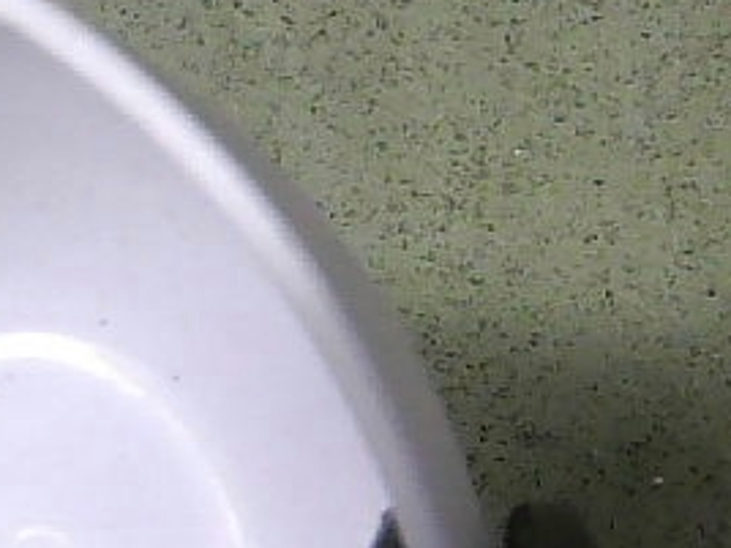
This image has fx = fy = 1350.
i need the depth for the point at <17, 522>
Reply in plain English.
=> 6.3in from the camera.
What is the depth value of the point at <53, 276>? Reply in plain English.
=> Around 6.0in.
depth from camera for the point at <707, 134>
Reply in plain English.
=> I'd say 16.2in.
Depth comparison between the point at <75, 475> and the point at <500, 464>: which is farther? Reply in plain English.
=> The point at <500, 464> is deeper.
What's the distance between the point at <707, 134> and the point at <110, 260>? Reply in plain English.
=> Roughly 11.7in in a straight line.
Distance, the point at <631, 530> to the point at <17, 522>? Reply in plain English.
=> approx 9.6in
Estimate the distance between the camera and the point at <631, 530>. Reply in plain English.
=> It's roughly 14.6in from the lens.
